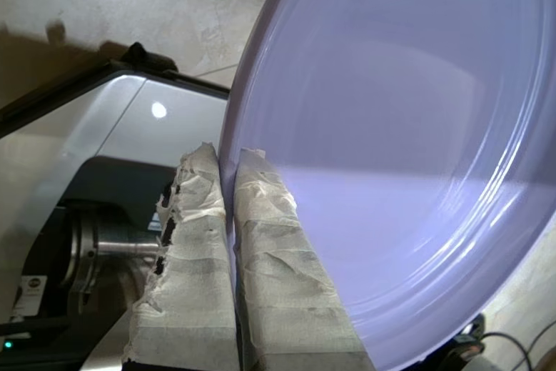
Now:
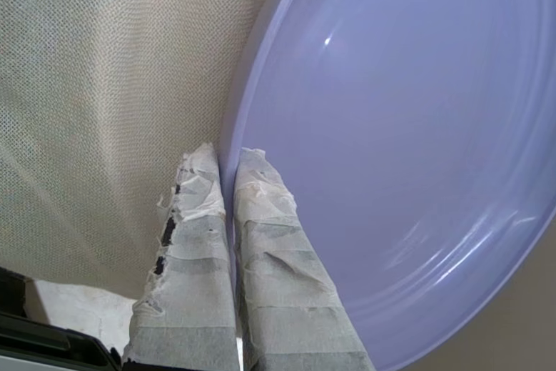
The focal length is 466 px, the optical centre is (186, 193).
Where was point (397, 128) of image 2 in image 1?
out of view
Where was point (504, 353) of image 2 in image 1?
out of view
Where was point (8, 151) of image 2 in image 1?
out of view
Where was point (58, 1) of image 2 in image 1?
out of view
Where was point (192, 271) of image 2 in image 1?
on the gripper
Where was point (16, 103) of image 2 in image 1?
out of view
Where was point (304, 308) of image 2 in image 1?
on the gripper
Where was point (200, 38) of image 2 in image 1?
out of view
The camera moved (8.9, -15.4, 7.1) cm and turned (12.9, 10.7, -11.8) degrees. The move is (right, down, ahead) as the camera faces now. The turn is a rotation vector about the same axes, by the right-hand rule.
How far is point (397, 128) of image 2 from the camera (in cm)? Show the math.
In image 1: out of view, so can't triangulate
Depth by eye ≈ 18.6 cm
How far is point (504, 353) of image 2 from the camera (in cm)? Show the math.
In image 1: out of view, so can't triangulate
Depth by eye ≈ 23.4 cm
